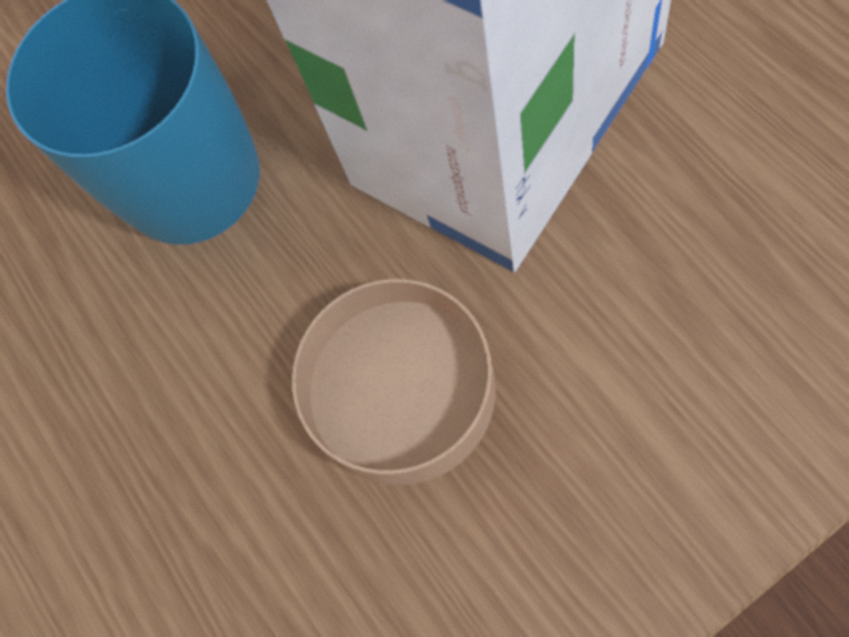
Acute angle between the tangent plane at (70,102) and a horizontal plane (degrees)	88
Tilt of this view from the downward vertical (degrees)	21
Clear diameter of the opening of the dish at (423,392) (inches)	3
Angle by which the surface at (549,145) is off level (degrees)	90
